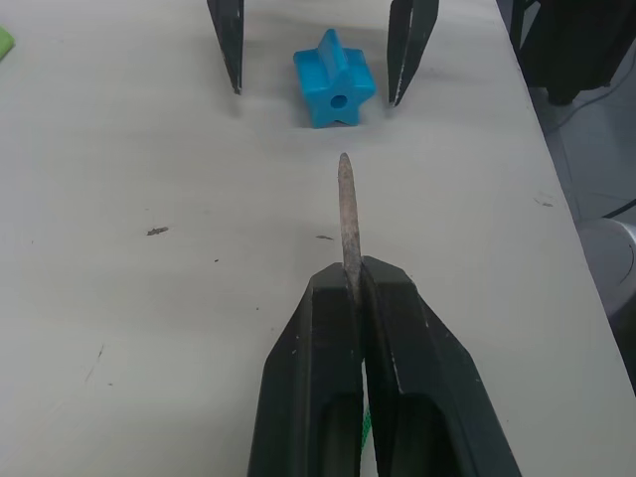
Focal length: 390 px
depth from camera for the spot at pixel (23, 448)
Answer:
9.8 cm
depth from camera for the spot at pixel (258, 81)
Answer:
19.0 cm
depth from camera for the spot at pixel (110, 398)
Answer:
10.6 cm
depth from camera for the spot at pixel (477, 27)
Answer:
23.6 cm
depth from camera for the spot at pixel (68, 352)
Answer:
11.2 cm
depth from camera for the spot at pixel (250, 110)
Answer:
17.9 cm
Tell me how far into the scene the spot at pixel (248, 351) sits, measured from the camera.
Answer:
11.6 cm
